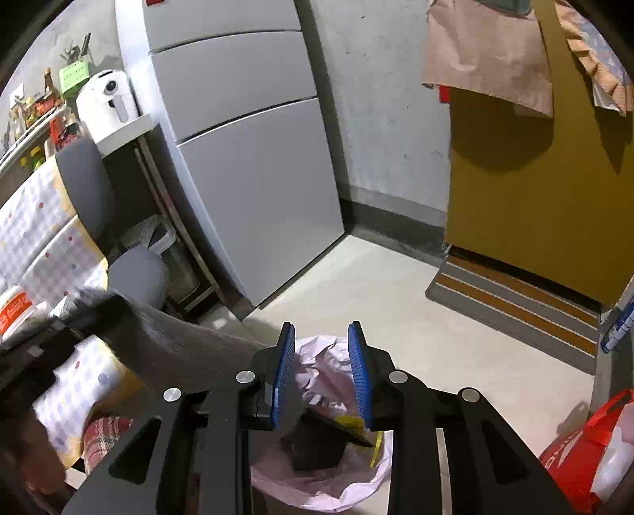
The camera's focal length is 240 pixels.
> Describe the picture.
A gripper with blue-tipped jaws is over a bin with a pinkish liner in a room with a grey refrigerator, a table with a dotted cloth, a grey chair and a striped mat by a brown door.
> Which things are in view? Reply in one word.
Many
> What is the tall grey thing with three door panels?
It is a refrigerator.
> Identify the one closer to the camera: the pink bin liner seen at <317, 356> or the pale floor seen at <396, 300>.
The pink bin liner.
